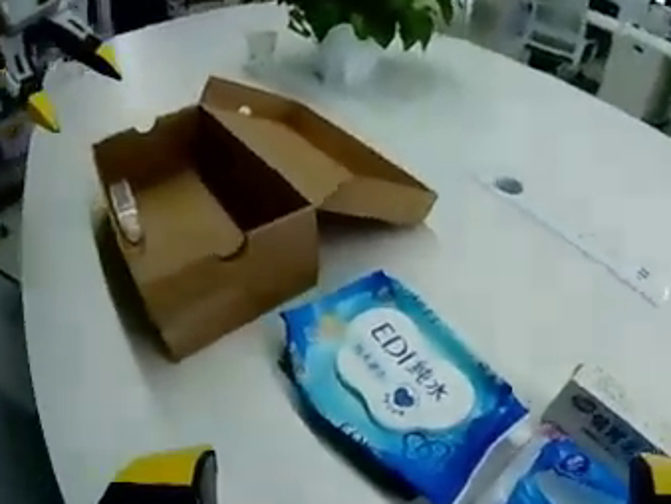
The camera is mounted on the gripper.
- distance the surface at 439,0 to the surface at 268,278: 0.66 m
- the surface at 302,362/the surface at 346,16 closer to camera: the surface at 302,362
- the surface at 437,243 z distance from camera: 0.44 m
